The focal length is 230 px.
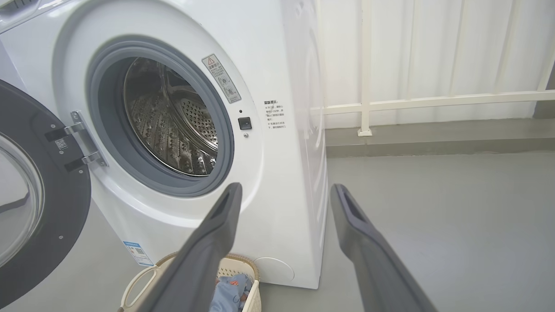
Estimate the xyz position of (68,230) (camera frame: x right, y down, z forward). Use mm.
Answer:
(-467, 165, 479)

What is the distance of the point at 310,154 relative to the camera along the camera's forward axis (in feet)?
1.498

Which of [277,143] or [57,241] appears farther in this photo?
[57,241]

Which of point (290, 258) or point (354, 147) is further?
point (354, 147)

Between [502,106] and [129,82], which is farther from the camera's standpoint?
[502,106]

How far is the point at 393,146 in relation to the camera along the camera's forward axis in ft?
3.643

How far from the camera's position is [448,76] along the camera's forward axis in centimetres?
105.7

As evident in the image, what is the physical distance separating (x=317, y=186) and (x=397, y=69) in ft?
2.930

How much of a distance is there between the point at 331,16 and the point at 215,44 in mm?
947

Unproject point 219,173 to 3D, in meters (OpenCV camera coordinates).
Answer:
(-0.121, 0.036, 0.465)

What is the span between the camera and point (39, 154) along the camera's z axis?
0.436 metres

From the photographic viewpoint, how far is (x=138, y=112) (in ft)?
2.119

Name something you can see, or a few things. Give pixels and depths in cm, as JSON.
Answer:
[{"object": "low grey kerb", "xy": [444, 142], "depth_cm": 103.6}, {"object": "white railing", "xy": [364, 132], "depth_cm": 122.5}]

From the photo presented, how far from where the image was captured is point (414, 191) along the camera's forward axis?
0.858 m

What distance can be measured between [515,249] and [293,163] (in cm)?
68.8

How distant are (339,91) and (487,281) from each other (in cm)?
98.5

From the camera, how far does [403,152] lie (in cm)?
110.8

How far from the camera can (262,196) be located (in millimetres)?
444
